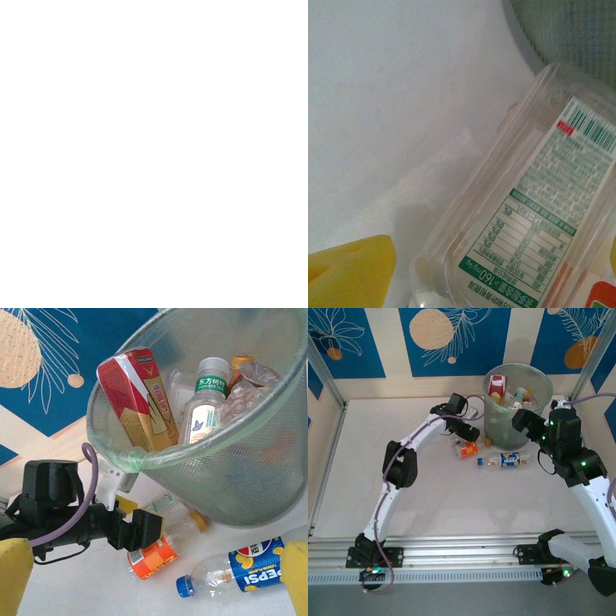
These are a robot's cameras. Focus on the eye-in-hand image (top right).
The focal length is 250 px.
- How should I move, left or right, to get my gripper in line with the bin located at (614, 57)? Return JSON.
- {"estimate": "right"}
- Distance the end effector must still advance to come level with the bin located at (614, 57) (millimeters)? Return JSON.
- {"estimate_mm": 31}
